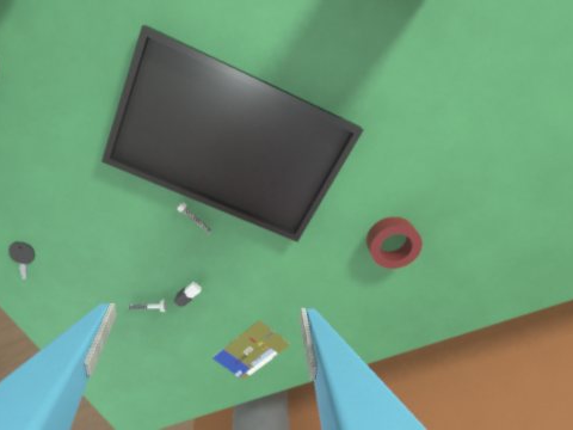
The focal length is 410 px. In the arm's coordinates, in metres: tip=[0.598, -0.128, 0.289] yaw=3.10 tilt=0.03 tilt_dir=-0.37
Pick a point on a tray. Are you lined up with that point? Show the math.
Tray: at (226, 136)
Going straight down, the gripper lands at: (237, 133)
Gap right in the picture ~ -0.011 m
Gap up in the picture ~ -0.002 m
Picture right, in the arm's axes = (cos(yaw), sin(yaw)) = (cos(3.10), sin(3.10)) = (-0.999, 0.042)
Picture up, in the arm's axes = (-sin(yaw), cos(yaw)) = (-0.042, -0.999)
Move = gap right * picture right + gap up * picture up = -0.011 * (-0.999, 0.042) + (-0.002) * (-0.042, -0.999) = (0.011, 0.002) m
New position = tip + move = (0.598, -0.128) + (0.011, 0.002) = (0.609, -0.126) m
Length of the move = sqrt(0.011**2 + 0.002**2) = 0.011 m
Lined up (within 0.02 m)? 0.011 < 0.02, so yes
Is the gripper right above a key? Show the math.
Key: at (22, 256)
Going straight down, the gripper lands at: (237, 133)
Gap right in the picture ~ -0.236 m
Gap up in the picture ~ -0.147 m
Picture right, in the arm's axes = (cos(yaw), sin(yaw)) = (cos(3.10), sin(3.10)) = (-0.999, 0.042)
Picture up, in the arm's axes = (-sin(yaw), cos(yaw)) = (-0.042, -0.999)
Move = gap right * picture right + gap up * picture up = -0.236 * (-0.999, 0.042) + (-0.147) * (-0.042, -0.999) = (0.242, 0.137) m
New position = tip + move = (0.598, -0.128) + (0.242, 0.137) = (0.840, 0.009) m
Length of the move = sqrt(0.242**2 + 0.137**2) = 0.278 m
Lined up (within 0.02 m)? 0.278 >= 0.02, so no
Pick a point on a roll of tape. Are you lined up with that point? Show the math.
Roll of tape: at (400, 253)
Going straight down, the gripper lands at: (237, 133)
Gap right in the picture ~ 0.173 m
Gap up in the picture ~ -0.119 m
Picture right, in the arm's axes = (cos(yaw), sin(yaw)) = (cos(3.10), sin(3.10)) = (-0.999, 0.042)
Picture up, in the arm's axes = (-sin(yaw), cos(yaw)) = (-0.042, -0.999)
Move = gap right * picture right + gap up * picture up = 0.173 * (-0.999, 0.042) + (-0.119) * (-0.042, -0.999) = (-0.168, 0.126) m
New position = tip + move = (0.598, -0.128) + (-0.168, 0.126) = (0.430, -0.002) m
Length of the move = sqrt((-0.168)**2 + 0.126**2) = 0.210 m
Lined up (within 0.02 m)? 0.210 >= 0.02, so no
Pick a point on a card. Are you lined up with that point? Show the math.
Card: at (251, 350)
Going straight down, the gripper lands at: (237, 133)
Gap right in the picture ~ 0.023 m
Gap up in the picture ~ -0.272 m
Picture right, in the arm's axes = (cos(yaw), sin(yaw)) = (cos(3.10), sin(3.10)) = (-0.999, 0.042)
Picture up, in the arm's axes = (-sin(yaw), cos(yaw)) = (-0.042, -0.999)
Move = gap right * picture right + gap up * picture up = 0.023 * (-0.999, 0.042) + (-0.272) * (-0.042, -0.999) = (-0.012, 0.273) m
New position = tip + move = (0.598, -0.128) + (-0.012, 0.273) = (0.586, 0.145) m
Length of the move = sqrt((-0.012)**2 + 0.273**2) = 0.273 m
Lined up (within 0.02 m)? 0.273 >= 0.02, so no
